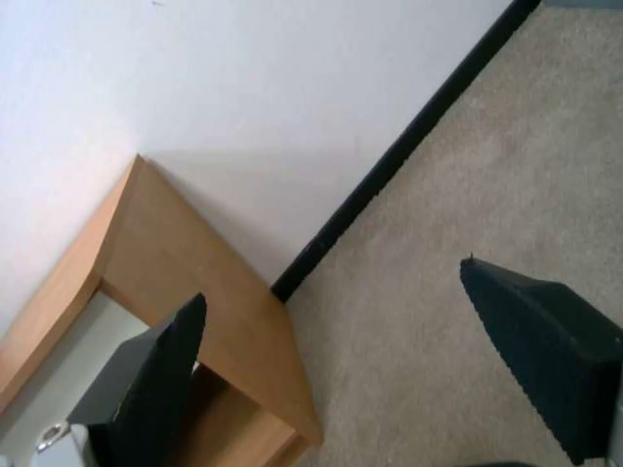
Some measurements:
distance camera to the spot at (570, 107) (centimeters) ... 58.9
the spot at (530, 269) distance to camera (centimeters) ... 51.0
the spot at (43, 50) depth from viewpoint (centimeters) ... 51.9
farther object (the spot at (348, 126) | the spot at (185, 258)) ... spot at (348, 126)
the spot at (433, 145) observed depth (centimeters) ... 75.2
